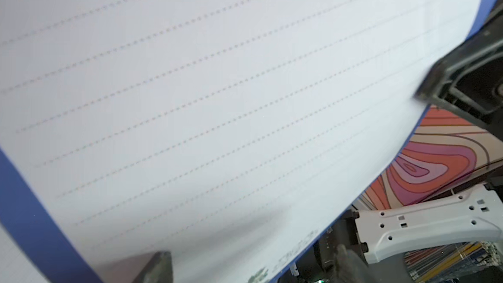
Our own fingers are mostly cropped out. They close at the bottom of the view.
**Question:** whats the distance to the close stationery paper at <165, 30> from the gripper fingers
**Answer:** 7.6 centimetres

